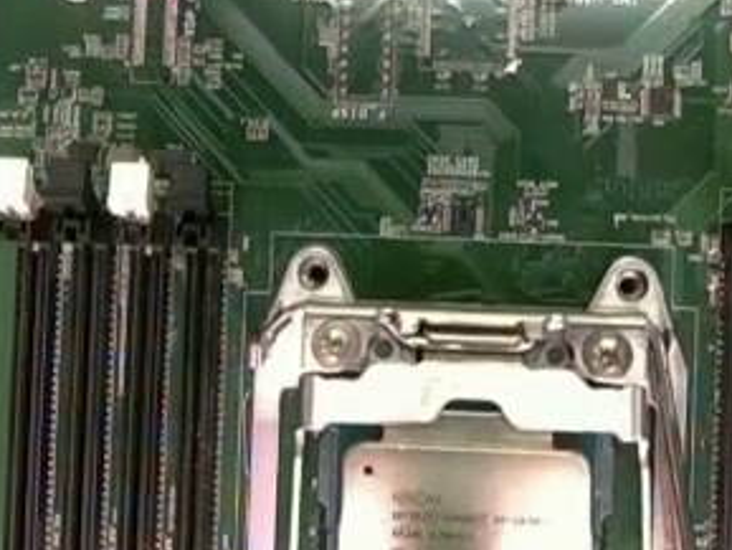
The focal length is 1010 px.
the cpu cover at (457, 373) z-depth (inches): 6.7
sensor-to-point at (680, 92) distance (inches): 7.0
true distance the point at (553, 482) to the cpu cover at (457, 373) (inches): 1.0
depth of the point at (388, 546) (inches): 6.7
distance from camera to the point at (553, 482) (inches): 6.6
distance from camera to the point at (707, 19) (inches): 7.0
